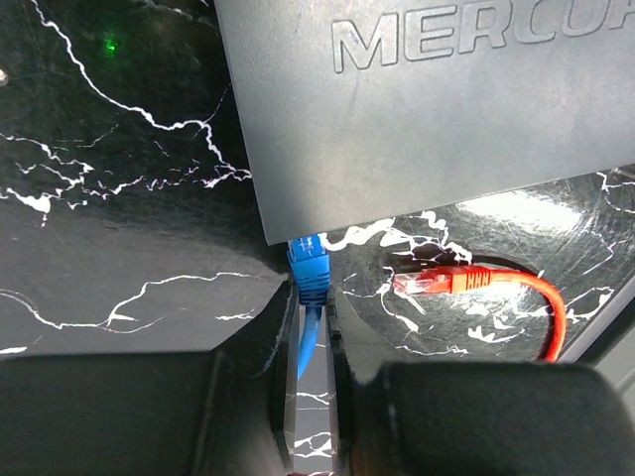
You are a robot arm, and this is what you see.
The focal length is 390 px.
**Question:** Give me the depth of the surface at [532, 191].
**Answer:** 0.164 m

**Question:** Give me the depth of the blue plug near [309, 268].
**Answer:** 0.133 m

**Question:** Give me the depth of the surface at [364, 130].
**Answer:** 0.102 m

